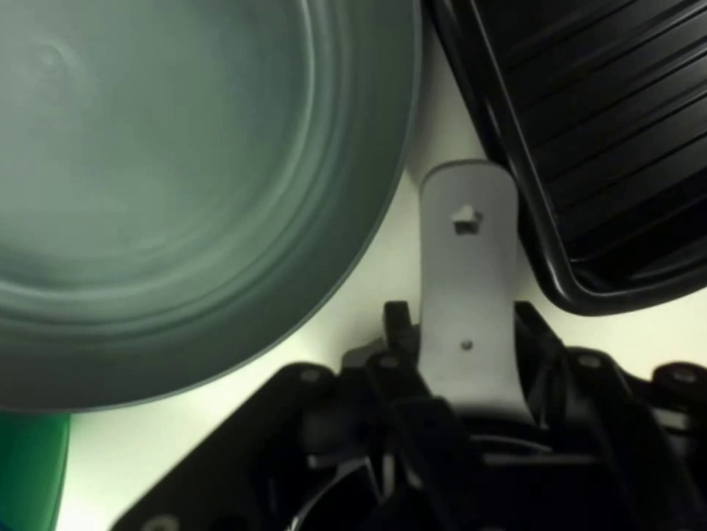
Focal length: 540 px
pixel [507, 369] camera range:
15.0cm
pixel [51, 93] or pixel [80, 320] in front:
pixel [51, 93]
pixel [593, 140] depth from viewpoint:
23.6cm
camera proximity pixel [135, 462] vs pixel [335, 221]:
pixel [335, 221]
